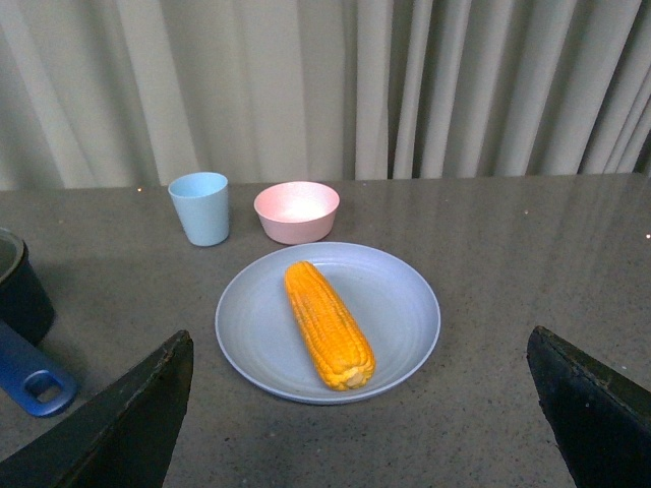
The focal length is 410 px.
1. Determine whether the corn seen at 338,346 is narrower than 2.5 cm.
no
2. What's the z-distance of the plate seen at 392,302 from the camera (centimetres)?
44.7 cm
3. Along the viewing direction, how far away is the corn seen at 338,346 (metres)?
0.348 m
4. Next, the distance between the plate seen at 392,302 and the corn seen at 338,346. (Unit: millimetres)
120 mm
